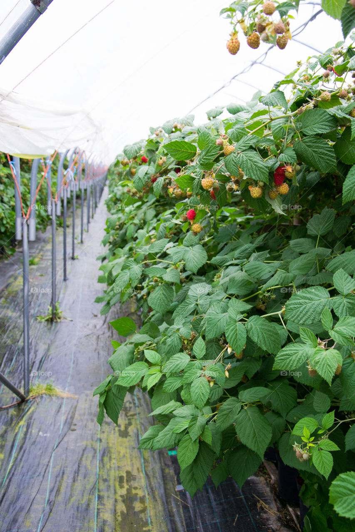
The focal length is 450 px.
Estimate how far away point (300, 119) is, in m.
1.028
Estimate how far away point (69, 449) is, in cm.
192.1
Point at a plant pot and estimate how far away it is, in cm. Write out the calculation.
Position in the image: (288, 482)
Opposite edges: (277, 454), (293, 505)
Apparent span = sqrt((293 - 277)**2 + (505 - 454)**2) = 53 px
Real span ~ 18.8 cm
Depth = focal length * real span / apparent span = 450 * 18.8 / 53 = 159.6 cm
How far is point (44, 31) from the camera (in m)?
1.465
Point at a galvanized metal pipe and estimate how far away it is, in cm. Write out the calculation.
Position in the image: (26, 307)
Opposite edges: (24, 217), (27, 395)
Apparent span = sqrt((27 - 24)**2 + (395 - 217)**2) = 178 px
Real span ~ 89.7 cm
Depth = focal length * real span / apparent span = 450 * 89.7 / 178 = 226.8 cm
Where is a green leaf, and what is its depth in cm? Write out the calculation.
Position in the image: (197, 469)
Opposite edges: (188, 491), (209, 446)
Apparent span = sqrt((209 - 188)**2 + (491 - 446)**2) = 50 px
Real span ~ 12.1 cm
Depth = focal length * real span / apparent span = 450 * 12.1 / 50 = 108.9 cm
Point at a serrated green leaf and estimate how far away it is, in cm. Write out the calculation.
Position in the image: (254, 429)
Opposite edges: (244, 408), (263, 455)
Apparent span = sqrt((263 - 244)**2 + (455 - 408)**2) = 51 px
Real span ~ 11.7 cm
Depth = focal length * real span / apparent span = 450 * 11.7 / 51 = 103.2 cm
